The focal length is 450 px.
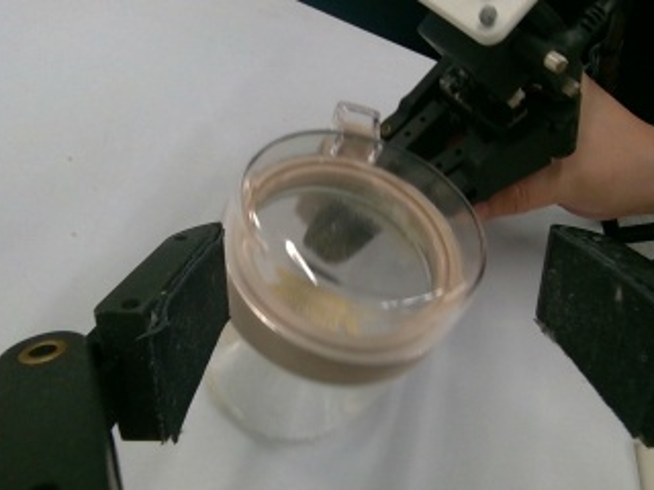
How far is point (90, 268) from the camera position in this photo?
208 mm

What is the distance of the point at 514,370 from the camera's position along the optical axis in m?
0.237

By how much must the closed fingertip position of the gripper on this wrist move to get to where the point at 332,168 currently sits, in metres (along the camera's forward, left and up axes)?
(0.034, 0.011, 0.027)

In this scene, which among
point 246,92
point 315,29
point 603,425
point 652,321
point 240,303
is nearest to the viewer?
point 652,321

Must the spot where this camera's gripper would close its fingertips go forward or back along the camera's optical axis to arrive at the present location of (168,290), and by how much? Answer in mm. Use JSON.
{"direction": "back", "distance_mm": 41}

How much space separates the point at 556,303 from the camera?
0.317ft

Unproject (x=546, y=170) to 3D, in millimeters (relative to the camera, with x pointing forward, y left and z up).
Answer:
(208, -105, 36)

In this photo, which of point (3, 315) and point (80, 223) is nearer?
point (3, 315)

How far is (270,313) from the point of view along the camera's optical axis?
10.6 cm

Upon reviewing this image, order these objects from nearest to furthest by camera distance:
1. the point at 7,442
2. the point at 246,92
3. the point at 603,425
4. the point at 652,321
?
the point at 7,442
the point at 652,321
the point at 603,425
the point at 246,92

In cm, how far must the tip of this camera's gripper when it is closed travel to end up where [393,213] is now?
4.1

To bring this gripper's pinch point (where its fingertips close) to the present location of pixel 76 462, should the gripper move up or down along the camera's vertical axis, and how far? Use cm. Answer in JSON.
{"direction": "down", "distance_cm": 2.0}

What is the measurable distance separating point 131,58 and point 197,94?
2.08 inches

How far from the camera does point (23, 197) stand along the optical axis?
22.1cm

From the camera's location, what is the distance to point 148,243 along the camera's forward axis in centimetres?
22.3

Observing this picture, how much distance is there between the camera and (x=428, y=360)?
0.226 metres

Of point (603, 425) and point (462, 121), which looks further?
point (603, 425)

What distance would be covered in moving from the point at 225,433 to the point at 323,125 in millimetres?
214

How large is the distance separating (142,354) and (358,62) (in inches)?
14.30

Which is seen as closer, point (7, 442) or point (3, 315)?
point (7, 442)

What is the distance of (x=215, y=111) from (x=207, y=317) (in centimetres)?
23.9

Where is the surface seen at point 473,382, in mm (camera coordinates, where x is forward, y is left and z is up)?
(226, -75, -71)

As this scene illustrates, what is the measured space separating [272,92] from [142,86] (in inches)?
3.45

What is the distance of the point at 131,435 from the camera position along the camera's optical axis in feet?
0.224

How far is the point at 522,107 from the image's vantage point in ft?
0.581

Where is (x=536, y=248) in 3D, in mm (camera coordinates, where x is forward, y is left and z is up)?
(299, -144, -2)

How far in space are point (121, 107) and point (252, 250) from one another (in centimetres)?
21.1
